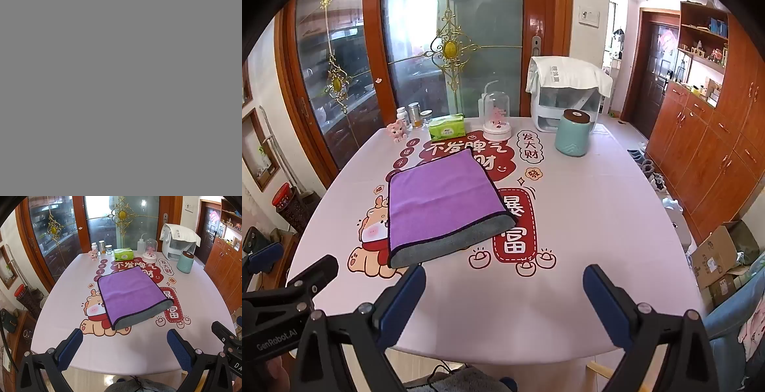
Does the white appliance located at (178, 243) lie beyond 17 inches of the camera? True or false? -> True.
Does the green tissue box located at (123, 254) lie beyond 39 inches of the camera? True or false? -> False.
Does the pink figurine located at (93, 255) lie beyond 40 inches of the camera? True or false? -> False.
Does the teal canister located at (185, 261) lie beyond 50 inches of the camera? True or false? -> False.
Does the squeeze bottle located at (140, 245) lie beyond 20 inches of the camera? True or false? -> True.
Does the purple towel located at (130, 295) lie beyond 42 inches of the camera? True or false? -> False.
